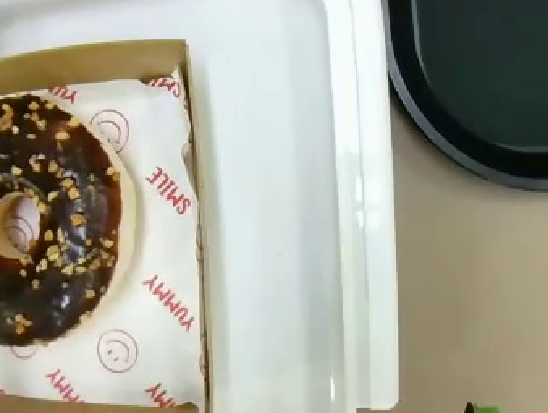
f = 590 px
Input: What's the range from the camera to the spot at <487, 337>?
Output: around 21.4 centimetres
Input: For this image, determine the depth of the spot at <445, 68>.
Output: around 20.8 centimetres
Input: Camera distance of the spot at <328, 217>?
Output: around 21.2 centimetres
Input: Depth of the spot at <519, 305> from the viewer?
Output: around 21.2 centimetres
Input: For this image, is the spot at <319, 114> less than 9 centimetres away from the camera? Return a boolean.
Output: false
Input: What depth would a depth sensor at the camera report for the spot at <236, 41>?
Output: around 21.1 centimetres
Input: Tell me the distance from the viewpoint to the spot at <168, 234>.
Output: around 22.3 centimetres
